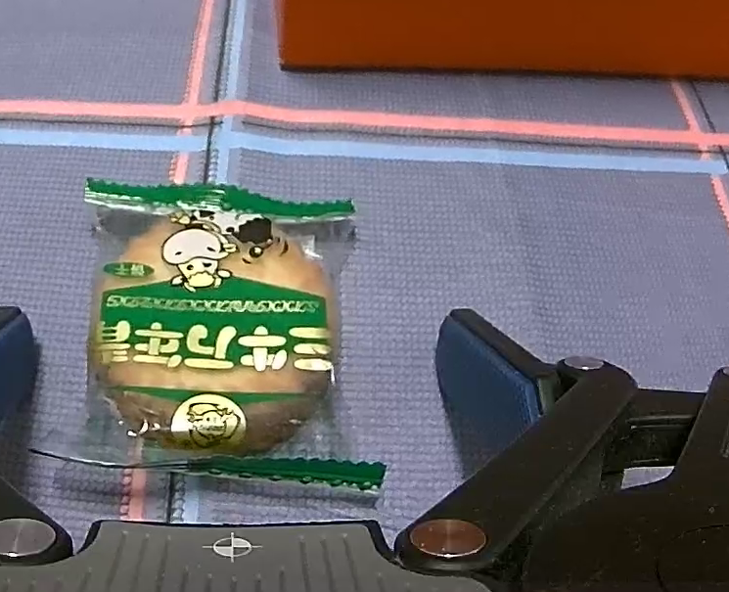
1. distance from camera to the green-wrapped biscuit packet at pixel (217, 325)?
A) 15 in
B) 5 in
C) 9 in
B
2. distance from camera to point (53, 255)?
A) 6 in
B) 12 in
A
3. distance from camera to point (366, 305)?
A) 14 in
B) 3 in
C) 7 in
C
4. distance from camera to point (284, 409)?
A) 15 in
B) 5 in
C) 9 in
D) 26 in
B
5. distance from camera to point (643, 412)?
A) 4 in
B) 2 in
C) 6 in
D) 1 in
A
6. distance from camera to point (475, 281)?
A) 4 in
B) 2 in
C) 7 in
C
7. Please tell me the depth of point (436, 481) as seen from the camera.
A) 6 in
B) 9 in
C) 14 in
A
8. In this picture, how far from the camera is point (113, 348)?
A) 9 in
B) 3 in
C) 14 in
D) 5 in
D
